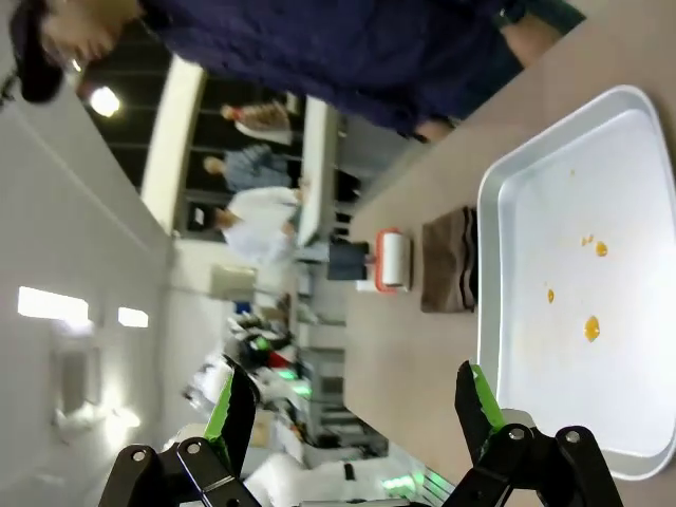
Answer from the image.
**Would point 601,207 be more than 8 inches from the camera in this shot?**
yep

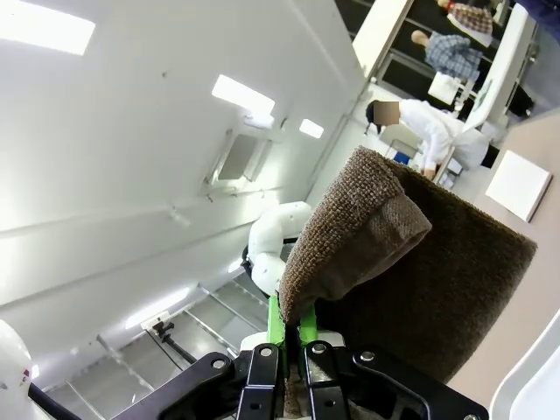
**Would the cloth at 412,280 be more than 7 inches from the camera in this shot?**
nope

